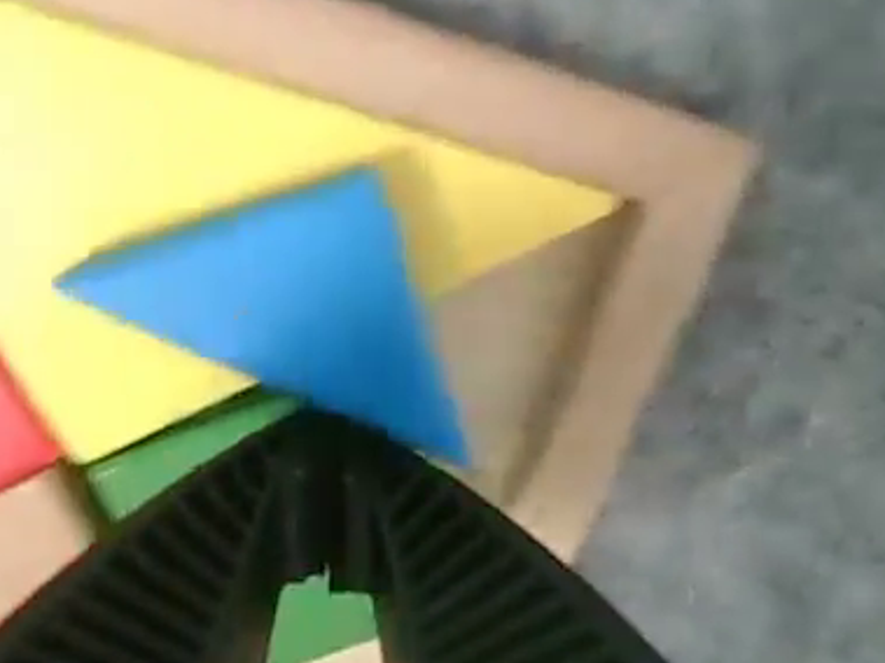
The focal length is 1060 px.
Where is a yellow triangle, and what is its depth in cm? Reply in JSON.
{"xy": [36, 117], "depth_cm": 11.2}
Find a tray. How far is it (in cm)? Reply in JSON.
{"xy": [540, 342], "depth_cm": 12.3}
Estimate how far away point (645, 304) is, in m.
0.12
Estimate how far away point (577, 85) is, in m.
0.11
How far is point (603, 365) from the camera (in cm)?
12.3
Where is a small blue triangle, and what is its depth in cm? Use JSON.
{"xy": [276, 292], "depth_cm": 11.4}
